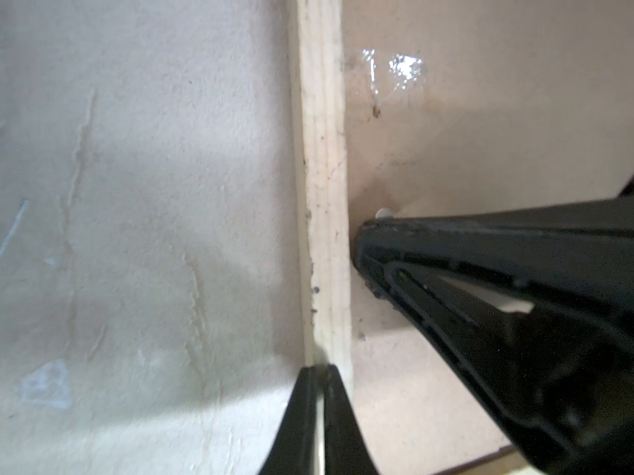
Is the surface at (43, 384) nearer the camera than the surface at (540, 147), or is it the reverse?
The closer one is the surface at (43, 384).
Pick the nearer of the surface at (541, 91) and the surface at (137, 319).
It looks like the surface at (137, 319) is nearer.
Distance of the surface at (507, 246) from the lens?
Around 62 millimeters.
